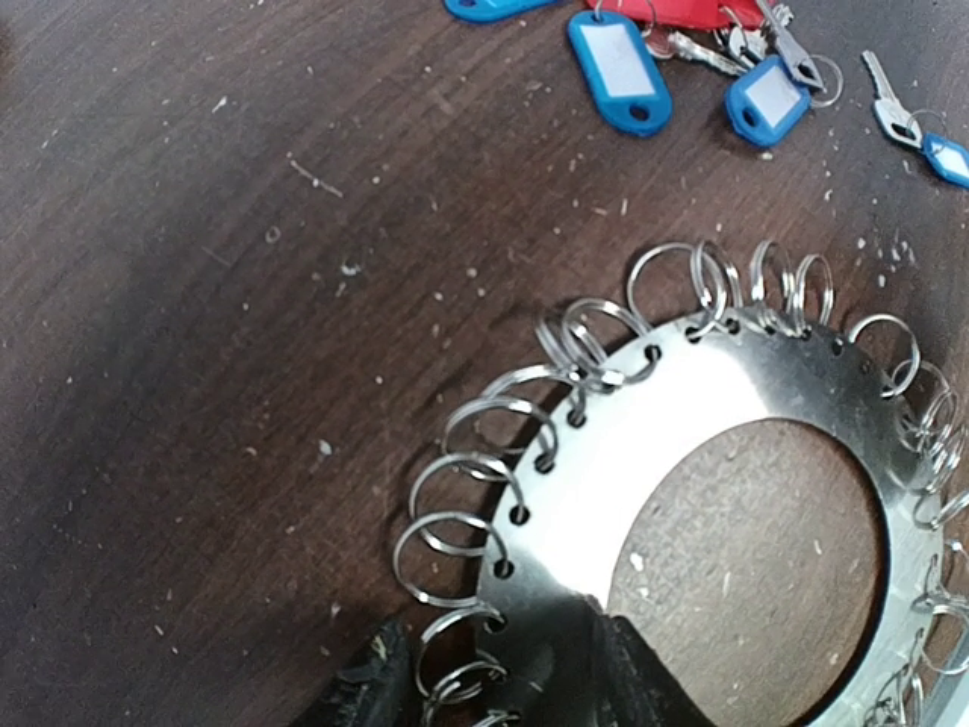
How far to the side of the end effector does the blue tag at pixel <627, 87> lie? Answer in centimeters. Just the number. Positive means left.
-3.3
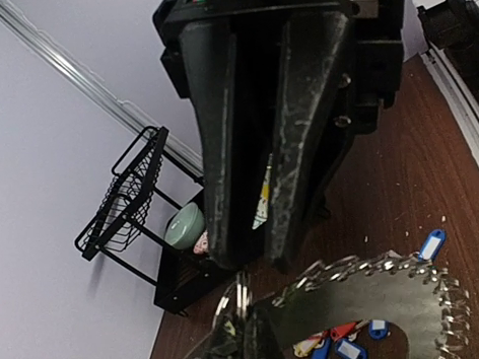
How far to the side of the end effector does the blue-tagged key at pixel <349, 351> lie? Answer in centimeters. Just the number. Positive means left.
-12.4
